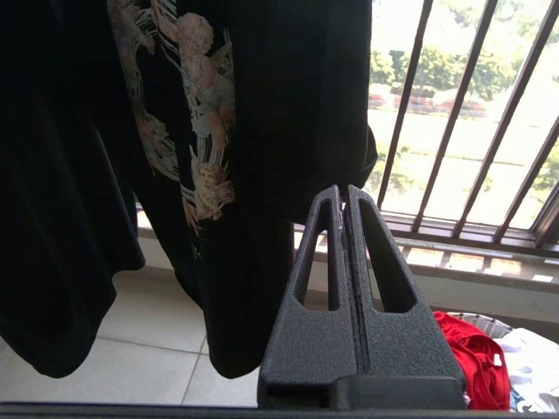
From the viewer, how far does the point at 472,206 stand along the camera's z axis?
1.054 metres

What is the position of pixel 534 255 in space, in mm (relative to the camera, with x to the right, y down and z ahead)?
(775, 141, 1102)

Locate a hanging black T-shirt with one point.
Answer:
(109, 146)

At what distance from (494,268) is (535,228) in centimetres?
19.2

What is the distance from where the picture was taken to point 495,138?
92.9cm

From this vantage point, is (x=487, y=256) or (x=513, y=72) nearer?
(x=513, y=72)

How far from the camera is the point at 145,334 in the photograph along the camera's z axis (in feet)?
4.046

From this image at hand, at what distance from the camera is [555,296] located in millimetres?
1097

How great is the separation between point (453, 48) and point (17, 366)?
1.453 metres

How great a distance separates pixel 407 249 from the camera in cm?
114.7

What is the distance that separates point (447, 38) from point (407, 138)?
264 mm

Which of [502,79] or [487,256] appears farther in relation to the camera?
[487,256]

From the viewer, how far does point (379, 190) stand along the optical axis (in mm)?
1079

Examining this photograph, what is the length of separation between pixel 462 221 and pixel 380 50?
0.555 metres

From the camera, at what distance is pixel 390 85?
907 mm

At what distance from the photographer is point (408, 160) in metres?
1.040

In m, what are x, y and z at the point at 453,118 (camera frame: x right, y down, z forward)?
(0.429, -0.226, 0.915)
